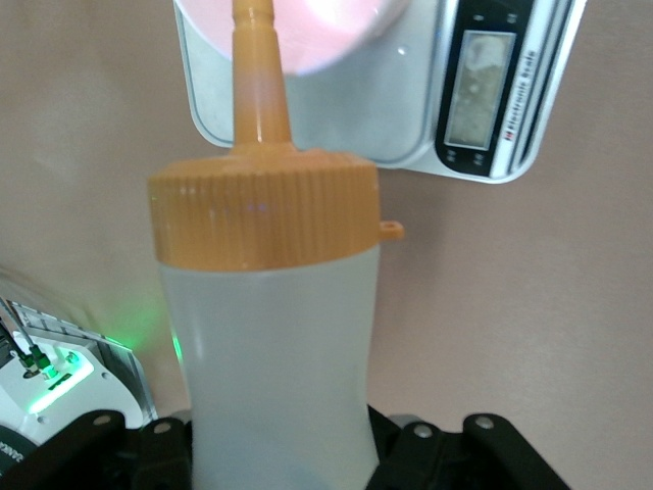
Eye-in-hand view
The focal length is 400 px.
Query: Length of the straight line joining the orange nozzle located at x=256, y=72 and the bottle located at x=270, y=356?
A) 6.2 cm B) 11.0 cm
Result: A
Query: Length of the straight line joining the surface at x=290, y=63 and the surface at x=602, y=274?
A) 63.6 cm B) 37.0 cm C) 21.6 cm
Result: C
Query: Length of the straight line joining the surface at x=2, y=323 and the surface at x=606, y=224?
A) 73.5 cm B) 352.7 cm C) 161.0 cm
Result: A
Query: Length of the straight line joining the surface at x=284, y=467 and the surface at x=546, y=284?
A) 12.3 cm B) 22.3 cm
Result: B
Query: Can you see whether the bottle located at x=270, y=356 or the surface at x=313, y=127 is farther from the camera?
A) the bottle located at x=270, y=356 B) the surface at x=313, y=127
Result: B
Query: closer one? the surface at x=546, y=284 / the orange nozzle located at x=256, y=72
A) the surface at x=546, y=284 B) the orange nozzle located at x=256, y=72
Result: B
